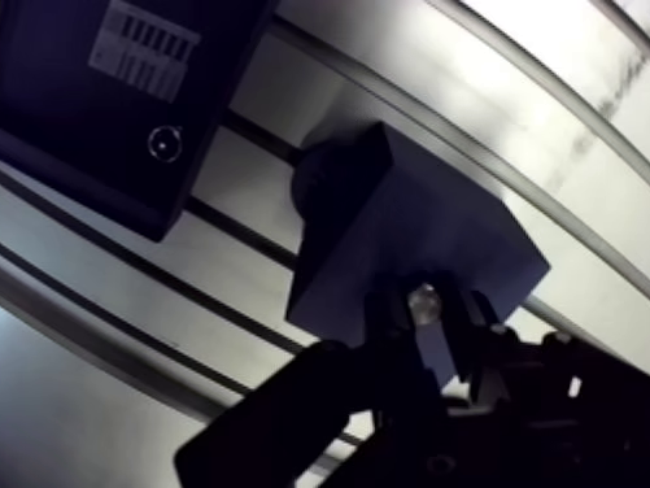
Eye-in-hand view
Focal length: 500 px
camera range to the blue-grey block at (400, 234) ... 6.8 inches
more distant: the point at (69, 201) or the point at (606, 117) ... The point at (69, 201)
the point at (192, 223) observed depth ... 10.0 inches
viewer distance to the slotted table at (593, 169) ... 8.8 inches
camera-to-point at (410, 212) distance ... 6.6 inches
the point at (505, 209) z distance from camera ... 8.6 inches
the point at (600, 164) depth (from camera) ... 8.8 inches
